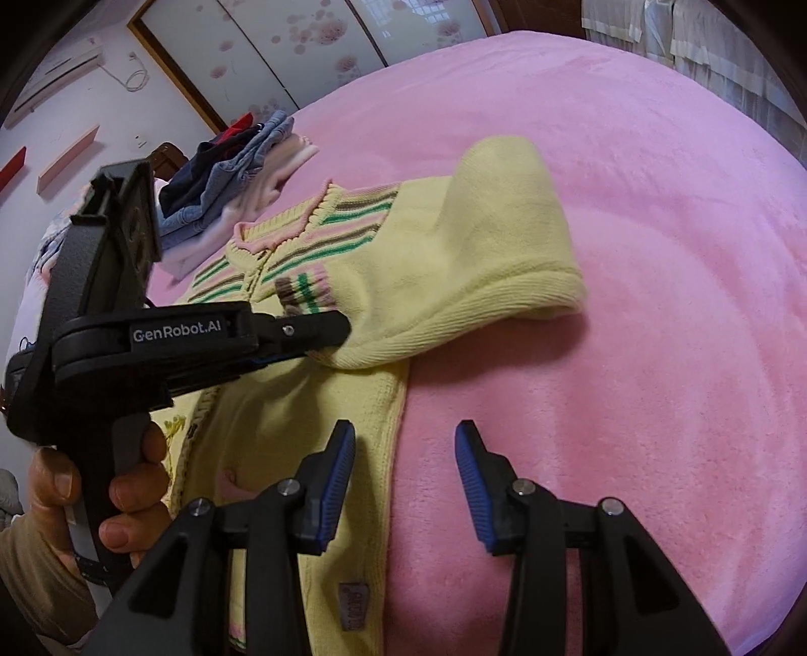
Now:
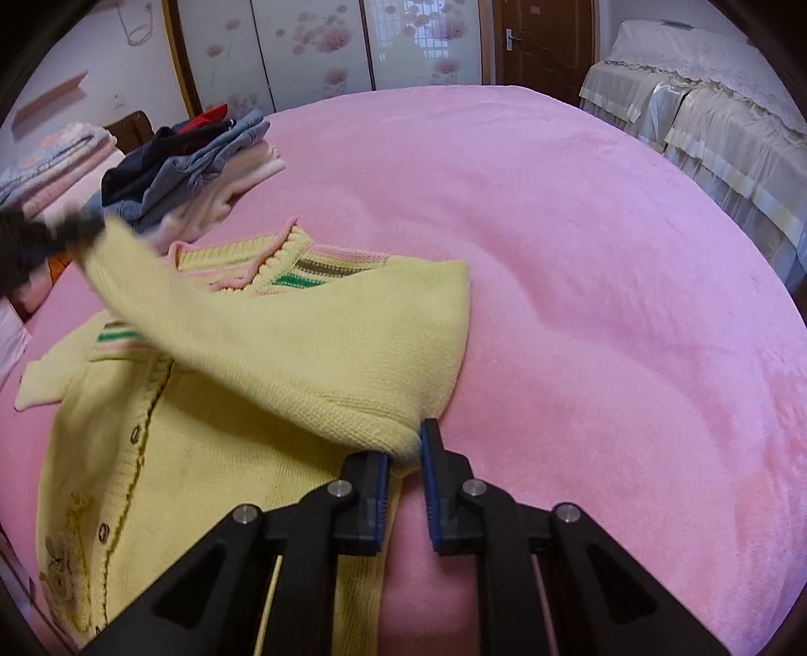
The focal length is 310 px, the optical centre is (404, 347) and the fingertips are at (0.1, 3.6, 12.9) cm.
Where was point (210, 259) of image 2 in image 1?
[270, 227]
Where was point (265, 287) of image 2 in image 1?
[315, 229]
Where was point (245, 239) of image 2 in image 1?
[295, 205]
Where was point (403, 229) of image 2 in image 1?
[418, 167]
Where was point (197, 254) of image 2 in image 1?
[258, 227]
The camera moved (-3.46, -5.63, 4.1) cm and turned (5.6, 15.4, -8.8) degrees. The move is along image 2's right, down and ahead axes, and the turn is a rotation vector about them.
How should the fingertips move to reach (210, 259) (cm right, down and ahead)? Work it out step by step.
In image 1: (270, 227)
Lens distortion: too large to triangulate
Depth ≈ 22.8 cm
Right of the camera ≈ -17.3 cm
Down from the camera ≈ -7.8 cm
From the fingertips = (right, down, depth) − fingertips = (-17.3, -7.8, 22.8) − (0.1, 3.6, 12.9) = (-17.4, -11.4, 9.9) cm
Between the fingers? no
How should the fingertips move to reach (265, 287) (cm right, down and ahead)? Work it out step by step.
In image 1: (315, 229)
Lens distortion: too large to triangulate
Depth ≈ 19.2 cm
Right of the camera ≈ -9.4 cm
Down from the camera ≈ -4.0 cm
From the fingertips = (right, down, depth) − fingertips = (-9.4, -4.0, 19.2) − (0.1, 3.6, 12.9) = (-9.5, -7.6, 6.3) cm
Between the fingers? no
